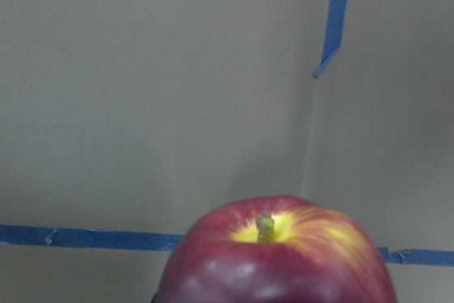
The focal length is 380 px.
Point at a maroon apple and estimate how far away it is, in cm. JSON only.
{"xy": [273, 278], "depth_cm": 12.4}
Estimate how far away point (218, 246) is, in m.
0.141
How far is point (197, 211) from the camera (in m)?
0.205
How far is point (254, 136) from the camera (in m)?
0.205
